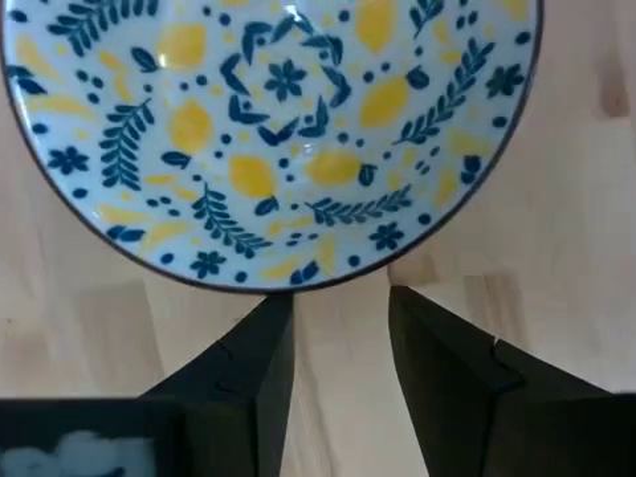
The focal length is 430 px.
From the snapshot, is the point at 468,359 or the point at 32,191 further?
the point at 32,191

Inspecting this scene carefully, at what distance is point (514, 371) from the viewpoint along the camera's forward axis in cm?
6.5

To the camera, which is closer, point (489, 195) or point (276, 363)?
point (276, 363)

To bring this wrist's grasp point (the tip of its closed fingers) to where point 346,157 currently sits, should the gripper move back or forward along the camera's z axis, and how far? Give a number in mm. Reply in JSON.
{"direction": "forward", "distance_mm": 26}

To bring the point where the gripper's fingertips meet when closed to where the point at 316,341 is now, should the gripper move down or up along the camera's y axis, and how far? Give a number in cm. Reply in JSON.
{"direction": "down", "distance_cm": 1.9}

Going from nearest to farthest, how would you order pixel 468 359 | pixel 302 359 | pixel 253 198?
pixel 468 359 < pixel 253 198 < pixel 302 359

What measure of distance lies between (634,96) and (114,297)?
0.631 feet

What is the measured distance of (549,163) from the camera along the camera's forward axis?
5.72 inches

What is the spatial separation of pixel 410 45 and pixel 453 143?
3.8cm

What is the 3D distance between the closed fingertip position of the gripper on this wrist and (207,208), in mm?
51

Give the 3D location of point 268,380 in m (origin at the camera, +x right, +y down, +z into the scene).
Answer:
(-0.008, 0.022, 0.068)

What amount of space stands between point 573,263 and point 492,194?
36mm

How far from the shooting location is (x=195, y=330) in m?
0.157

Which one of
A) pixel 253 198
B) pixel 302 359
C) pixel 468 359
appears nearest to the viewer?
pixel 468 359

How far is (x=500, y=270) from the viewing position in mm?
149

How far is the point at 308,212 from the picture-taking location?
0.128m

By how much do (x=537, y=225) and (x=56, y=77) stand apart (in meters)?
0.151

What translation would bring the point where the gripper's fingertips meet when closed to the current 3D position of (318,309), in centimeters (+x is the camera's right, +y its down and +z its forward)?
(-0.8, 0.7, 4.4)

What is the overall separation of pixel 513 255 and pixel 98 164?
0.433 ft

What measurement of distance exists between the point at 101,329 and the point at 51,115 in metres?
0.085

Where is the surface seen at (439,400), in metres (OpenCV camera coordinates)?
(0.021, 0.029, 0.076)

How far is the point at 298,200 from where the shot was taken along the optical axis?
0.132 meters

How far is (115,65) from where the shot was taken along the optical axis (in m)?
0.122

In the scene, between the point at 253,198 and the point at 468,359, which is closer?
the point at 468,359

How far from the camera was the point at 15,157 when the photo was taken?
0.509 ft

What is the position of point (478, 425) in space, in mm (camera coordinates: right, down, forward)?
(24, 27, 63)

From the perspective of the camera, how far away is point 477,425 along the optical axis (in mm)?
64
